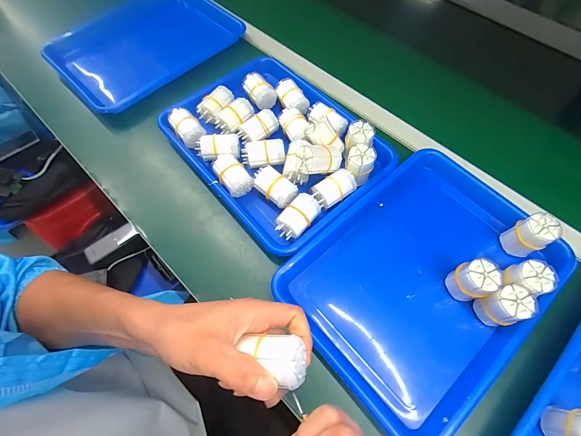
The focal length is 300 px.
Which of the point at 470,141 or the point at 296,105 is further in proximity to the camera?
the point at 470,141

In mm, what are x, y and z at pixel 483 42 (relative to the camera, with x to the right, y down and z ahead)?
(476, -433, 732)

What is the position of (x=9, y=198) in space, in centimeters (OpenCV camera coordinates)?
(-69.4, -4.9, 75.3)

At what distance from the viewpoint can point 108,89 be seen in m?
0.718

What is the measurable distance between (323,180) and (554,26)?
68.9 centimetres

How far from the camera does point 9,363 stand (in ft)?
0.674

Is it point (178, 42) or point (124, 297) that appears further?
point (178, 42)

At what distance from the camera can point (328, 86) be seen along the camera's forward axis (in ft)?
1.864

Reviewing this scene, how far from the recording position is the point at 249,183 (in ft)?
1.427

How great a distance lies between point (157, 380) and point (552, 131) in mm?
838

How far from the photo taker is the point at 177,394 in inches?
17.78

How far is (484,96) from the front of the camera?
2.037ft

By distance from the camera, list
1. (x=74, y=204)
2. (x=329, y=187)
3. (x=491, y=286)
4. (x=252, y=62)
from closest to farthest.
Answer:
(x=491, y=286) < (x=329, y=187) < (x=252, y=62) < (x=74, y=204)

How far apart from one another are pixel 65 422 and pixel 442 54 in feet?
3.311

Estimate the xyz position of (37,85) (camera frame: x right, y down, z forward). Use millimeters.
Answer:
(-740, -389, 893)

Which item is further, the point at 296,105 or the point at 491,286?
the point at 296,105

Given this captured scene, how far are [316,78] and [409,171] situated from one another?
268 millimetres

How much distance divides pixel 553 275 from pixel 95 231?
913 millimetres

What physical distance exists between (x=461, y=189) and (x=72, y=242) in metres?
0.865

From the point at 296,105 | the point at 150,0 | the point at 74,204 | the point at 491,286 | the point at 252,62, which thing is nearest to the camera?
the point at 491,286

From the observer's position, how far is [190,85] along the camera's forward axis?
23.60 inches

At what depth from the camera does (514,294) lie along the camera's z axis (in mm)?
323

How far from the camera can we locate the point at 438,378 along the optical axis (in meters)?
0.343
